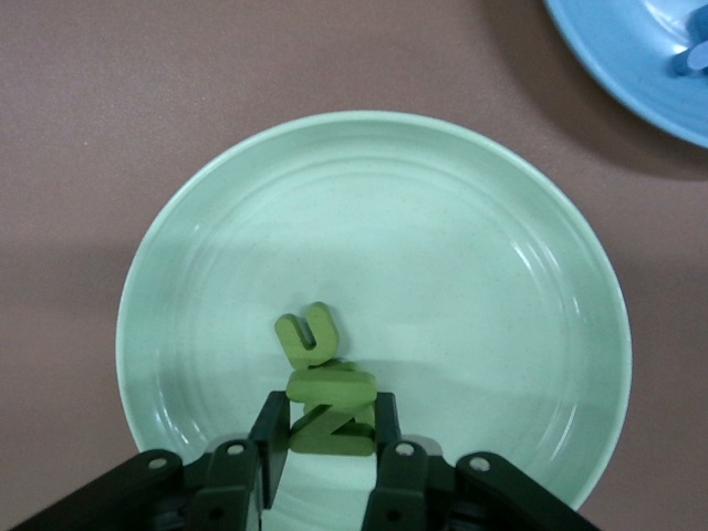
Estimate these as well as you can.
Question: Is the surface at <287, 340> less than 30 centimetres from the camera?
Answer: Yes.

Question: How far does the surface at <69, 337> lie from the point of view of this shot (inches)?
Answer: 7.9 inches.

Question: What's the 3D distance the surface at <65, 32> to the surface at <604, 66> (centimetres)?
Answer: 20.8 centimetres.

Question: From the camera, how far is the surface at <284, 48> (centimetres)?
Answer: 17.1 centimetres.

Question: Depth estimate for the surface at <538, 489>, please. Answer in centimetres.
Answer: 10.0 centimetres.

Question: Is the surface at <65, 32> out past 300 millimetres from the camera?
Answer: No.

